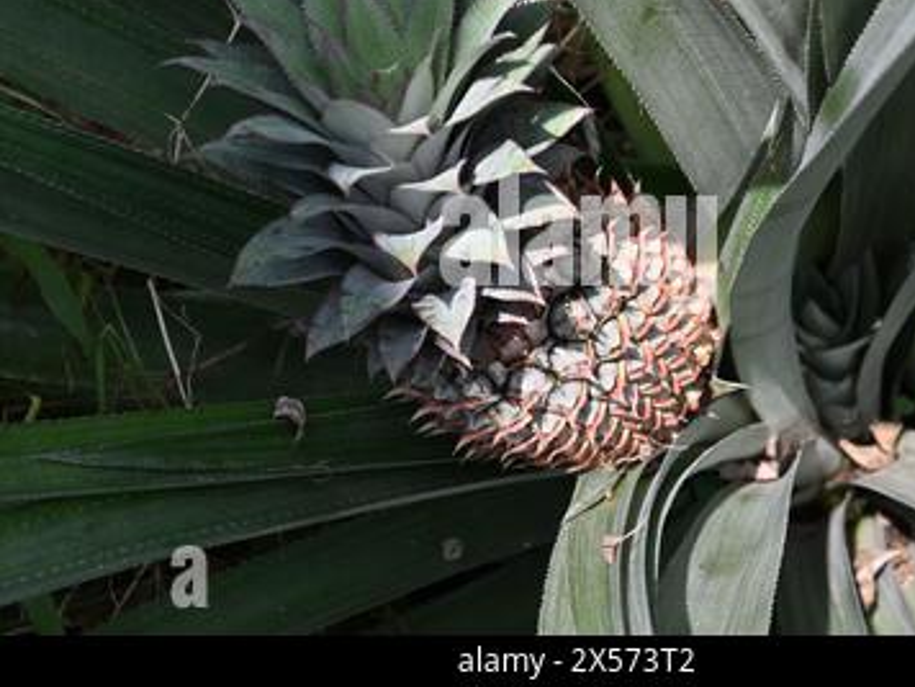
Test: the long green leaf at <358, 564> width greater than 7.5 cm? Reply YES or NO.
NO
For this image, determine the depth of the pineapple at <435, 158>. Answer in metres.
0.986 m
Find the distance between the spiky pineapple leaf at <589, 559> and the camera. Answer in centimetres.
102.6 cm
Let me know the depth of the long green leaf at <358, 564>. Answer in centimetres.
114.7 cm
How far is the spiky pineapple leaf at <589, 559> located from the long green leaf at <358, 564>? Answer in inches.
6.6 in
